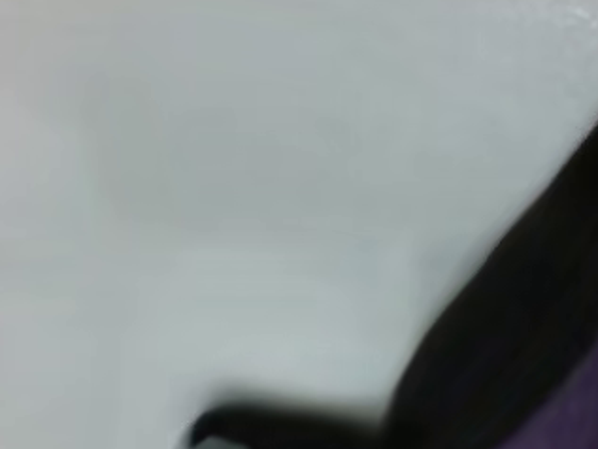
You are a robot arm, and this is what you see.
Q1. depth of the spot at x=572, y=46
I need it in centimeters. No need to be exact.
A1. 18 cm.

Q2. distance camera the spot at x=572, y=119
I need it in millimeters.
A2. 182 mm.

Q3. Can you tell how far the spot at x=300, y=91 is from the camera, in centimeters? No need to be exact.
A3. 19 cm.

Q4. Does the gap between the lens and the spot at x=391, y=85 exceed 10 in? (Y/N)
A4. N.

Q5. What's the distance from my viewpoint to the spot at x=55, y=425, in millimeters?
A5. 233 mm.

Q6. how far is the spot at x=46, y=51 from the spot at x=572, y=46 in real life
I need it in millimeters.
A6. 88 mm.

